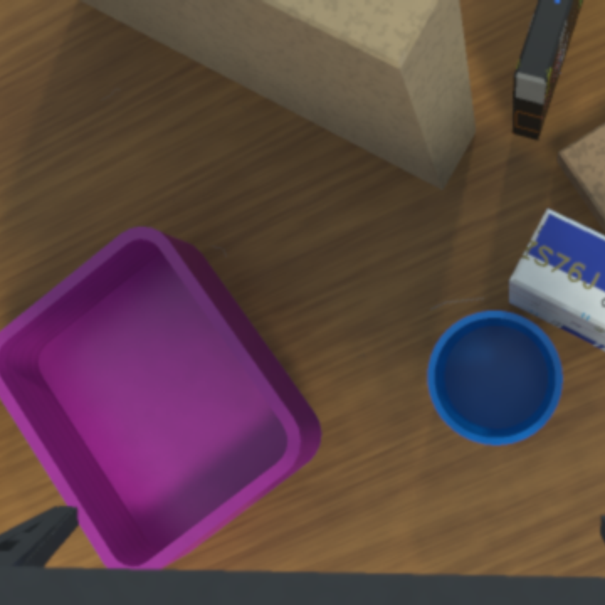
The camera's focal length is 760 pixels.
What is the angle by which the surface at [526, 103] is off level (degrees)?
90°
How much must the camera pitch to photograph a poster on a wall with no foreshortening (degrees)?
74°
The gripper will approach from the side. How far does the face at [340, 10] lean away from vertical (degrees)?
90°
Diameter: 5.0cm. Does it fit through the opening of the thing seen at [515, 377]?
No
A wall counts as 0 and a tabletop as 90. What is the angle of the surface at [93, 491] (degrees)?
0°
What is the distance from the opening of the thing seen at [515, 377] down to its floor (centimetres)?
2.4cm
